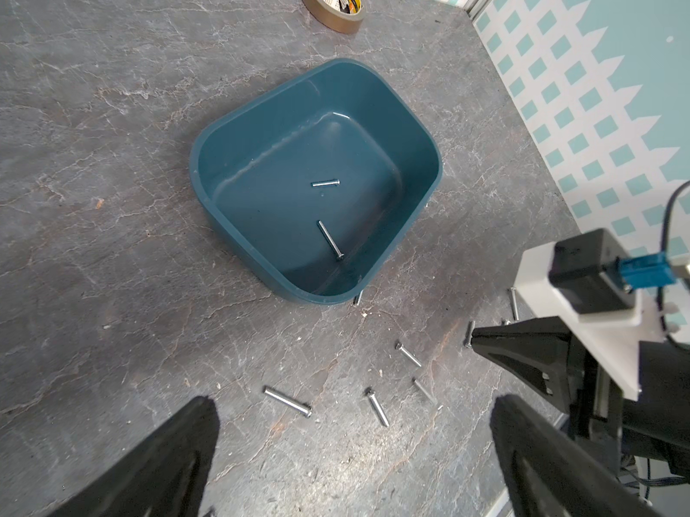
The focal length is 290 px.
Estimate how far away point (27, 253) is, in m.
0.192
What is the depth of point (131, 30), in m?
0.276
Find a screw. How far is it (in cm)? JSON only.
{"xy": [399, 347], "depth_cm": 29.6}
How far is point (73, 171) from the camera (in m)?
0.219
